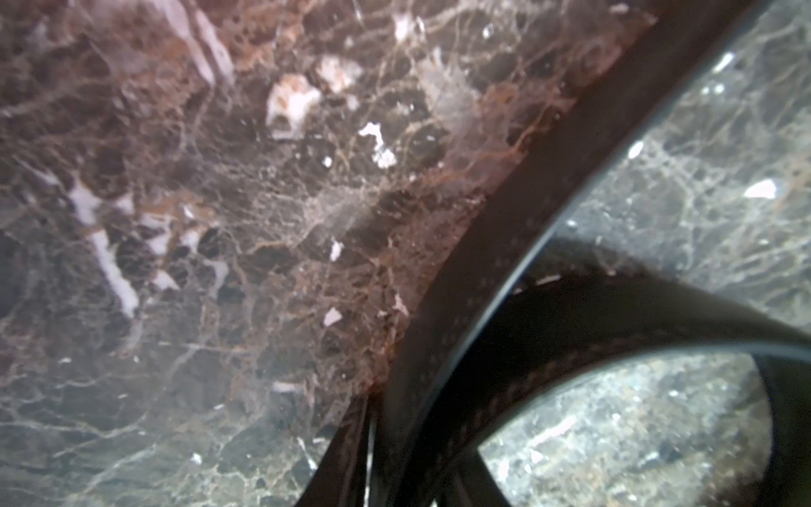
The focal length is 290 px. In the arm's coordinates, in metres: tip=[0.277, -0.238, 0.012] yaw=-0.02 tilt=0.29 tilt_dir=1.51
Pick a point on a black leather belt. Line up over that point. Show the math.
Black leather belt: at (457, 393)
Spot straight below the gripper: (399, 407)
Error right in the image ≈ 0.015 m
Error up in the image ≈ 0.022 m
Image right, in the arm's axes = (cos(yaw), sin(yaw)) = (cos(-0.02), sin(-0.02)) = (1.000, -0.020)
Image up, in the arm's axes = (-sin(yaw), cos(yaw)) = (0.020, 1.000)
Move = error right · image right + error up · image up = 0.015 · (1.000, -0.020) + 0.022 · (0.020, 1.000) = (0.015, 0.022) m
New position = tip + move = (0.277, -0.238) + (0.015, 0.022) = (0.292, -0.216) m
Length of the move = √(0.015² + 0.022²) = 0.027 m
Lined up before the move (within 0.02 m)? 0.027 ≥ 0.02, so no
